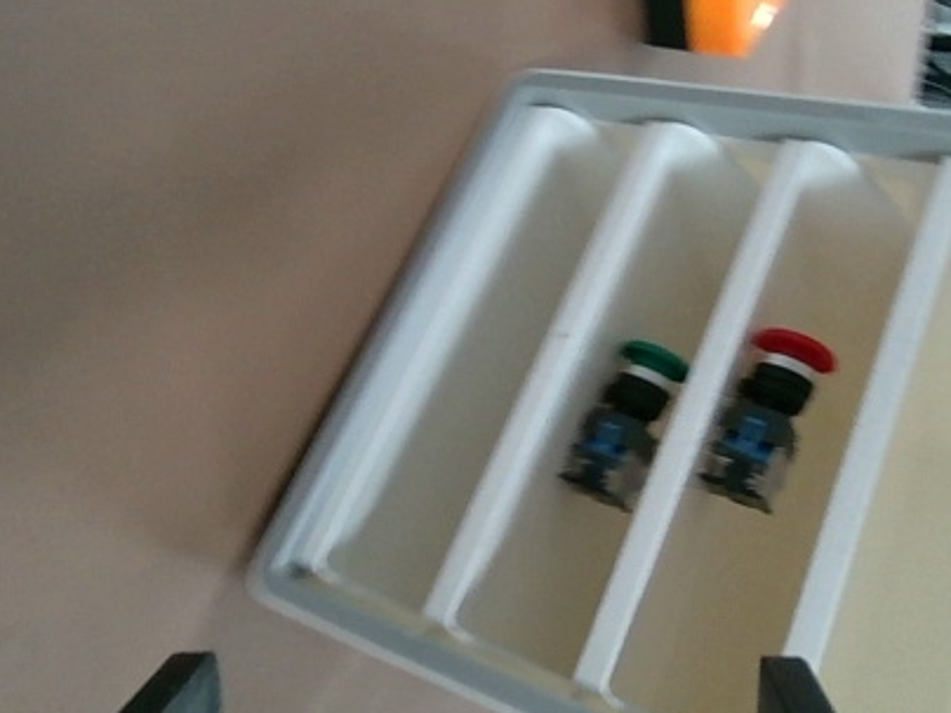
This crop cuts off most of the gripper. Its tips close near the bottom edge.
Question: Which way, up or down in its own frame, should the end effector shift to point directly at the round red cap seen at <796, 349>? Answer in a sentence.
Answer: Go up.

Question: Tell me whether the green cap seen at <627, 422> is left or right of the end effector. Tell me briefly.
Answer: Right, as far as I can tell.

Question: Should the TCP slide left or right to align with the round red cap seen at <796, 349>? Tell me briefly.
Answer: Right, that's it.

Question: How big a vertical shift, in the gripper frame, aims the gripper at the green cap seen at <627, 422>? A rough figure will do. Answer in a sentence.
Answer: Offset is 1 cm up.

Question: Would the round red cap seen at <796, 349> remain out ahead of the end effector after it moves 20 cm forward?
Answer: Yes.

